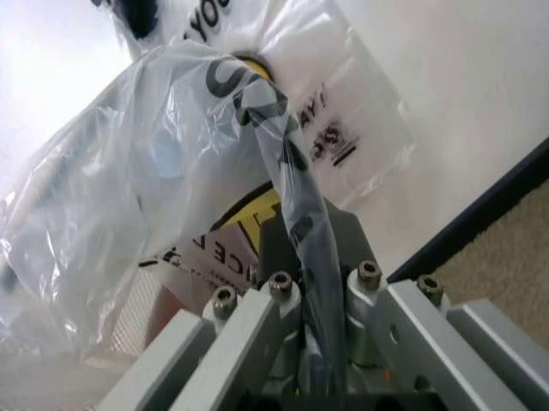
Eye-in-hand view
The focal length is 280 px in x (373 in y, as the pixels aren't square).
* **further back: pixel (330,271) or pixel (497,283):** pixel (497,283)
* **pixel (240,73) camera distance:** 11.3 centimetres
* **depth diff pixel (206,98) - pixel (318,285):** 2.7 centimetres
* **camera distance difference pixel (235,193) vs pixel (342,371):** 3.9 centimetres
* **Euclidean pixel (206,98)–pixel (235,193):** 3.5 centimetres
